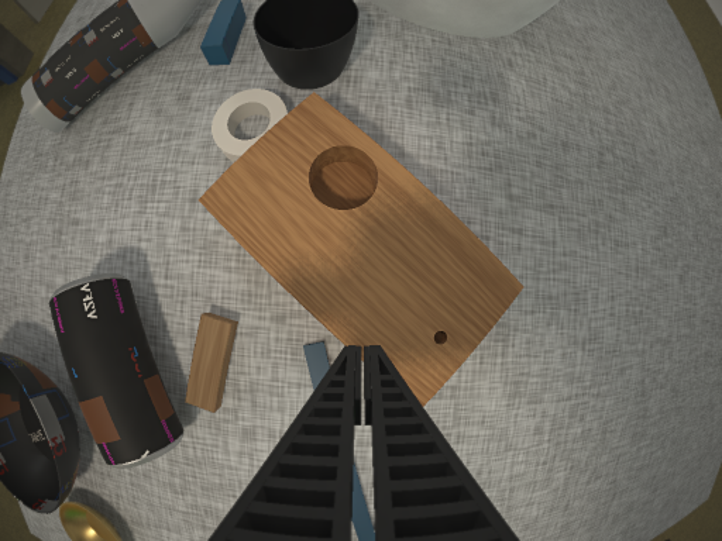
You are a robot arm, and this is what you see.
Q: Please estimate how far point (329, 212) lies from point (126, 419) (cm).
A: 17.5 cm
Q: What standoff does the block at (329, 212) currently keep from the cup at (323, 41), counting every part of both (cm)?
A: 2.7 cm
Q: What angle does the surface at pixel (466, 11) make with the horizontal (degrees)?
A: 78°
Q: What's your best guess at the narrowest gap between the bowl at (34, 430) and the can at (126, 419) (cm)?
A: 4.1 cm
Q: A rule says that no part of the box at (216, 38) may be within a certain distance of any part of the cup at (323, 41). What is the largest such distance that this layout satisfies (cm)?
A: 3.5 cm
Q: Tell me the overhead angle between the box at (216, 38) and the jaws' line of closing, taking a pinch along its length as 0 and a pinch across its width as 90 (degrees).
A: 85°
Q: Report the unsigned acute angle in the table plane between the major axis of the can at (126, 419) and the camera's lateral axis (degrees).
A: 69°
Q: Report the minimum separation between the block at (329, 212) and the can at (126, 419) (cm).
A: 7.8 cm
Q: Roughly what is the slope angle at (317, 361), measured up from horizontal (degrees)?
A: 1°
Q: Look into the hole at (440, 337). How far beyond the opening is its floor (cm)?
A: 0.9 cm
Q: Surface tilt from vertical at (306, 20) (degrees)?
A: 10°
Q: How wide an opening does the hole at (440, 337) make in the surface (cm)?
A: 0.8 cm
